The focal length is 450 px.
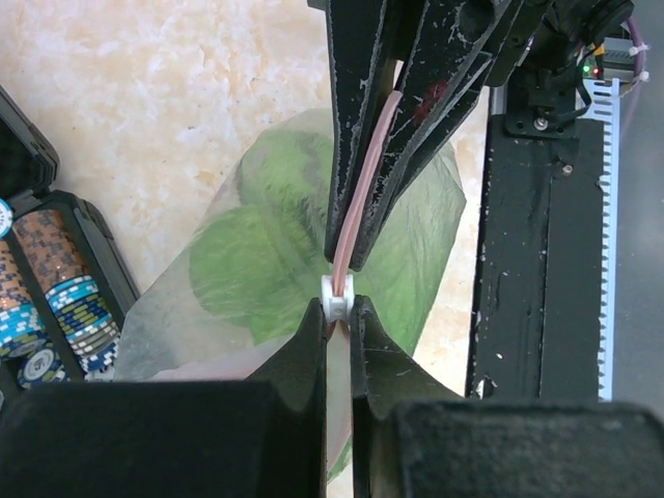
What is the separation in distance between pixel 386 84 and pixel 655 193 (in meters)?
0.440

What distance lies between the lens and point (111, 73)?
0.481 metres

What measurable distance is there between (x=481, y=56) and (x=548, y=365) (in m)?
0.357

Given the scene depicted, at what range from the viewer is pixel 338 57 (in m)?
0.111

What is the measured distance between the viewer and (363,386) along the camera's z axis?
0.254 feet

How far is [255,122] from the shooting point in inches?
18.32

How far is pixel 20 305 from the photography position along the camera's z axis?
375 millimetres

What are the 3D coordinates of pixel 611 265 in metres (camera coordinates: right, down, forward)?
(0.270, 0.016, 0.423)

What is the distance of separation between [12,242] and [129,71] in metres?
0.212

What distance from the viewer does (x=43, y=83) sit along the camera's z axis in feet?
1.581

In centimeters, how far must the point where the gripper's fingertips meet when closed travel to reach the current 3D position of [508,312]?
32.0

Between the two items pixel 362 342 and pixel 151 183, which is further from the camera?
pixel 151 183

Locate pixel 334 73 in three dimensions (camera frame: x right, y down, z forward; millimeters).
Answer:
(1, -45, 114)

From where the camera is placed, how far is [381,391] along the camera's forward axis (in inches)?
2.94

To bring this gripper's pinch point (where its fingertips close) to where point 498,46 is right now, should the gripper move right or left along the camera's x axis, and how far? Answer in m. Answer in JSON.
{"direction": "right", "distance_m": 0.045}

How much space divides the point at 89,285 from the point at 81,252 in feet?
0.110

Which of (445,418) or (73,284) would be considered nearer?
(445,418)

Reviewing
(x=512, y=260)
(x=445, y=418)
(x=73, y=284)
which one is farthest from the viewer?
(x=512, y=260)

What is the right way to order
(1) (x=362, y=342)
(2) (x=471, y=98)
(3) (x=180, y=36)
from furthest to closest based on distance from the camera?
(3) (x=180, y=36)
(2) (x=471, y=98)
(1) (x=362, y=342)

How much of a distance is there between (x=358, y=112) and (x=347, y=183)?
20mm

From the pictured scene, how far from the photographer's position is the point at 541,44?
41.4 centimetres

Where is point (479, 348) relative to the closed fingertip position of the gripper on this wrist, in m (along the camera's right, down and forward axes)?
(0.135, 0.074, 0.268)

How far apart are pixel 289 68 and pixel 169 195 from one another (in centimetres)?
18.2

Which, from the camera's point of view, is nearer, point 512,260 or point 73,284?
point 73,284

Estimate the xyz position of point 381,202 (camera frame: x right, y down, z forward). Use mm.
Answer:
(14, -13, 131)

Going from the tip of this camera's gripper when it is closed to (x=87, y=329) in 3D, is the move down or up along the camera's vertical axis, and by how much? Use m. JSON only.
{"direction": "down", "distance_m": 0.046}

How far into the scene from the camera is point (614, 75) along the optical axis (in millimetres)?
458
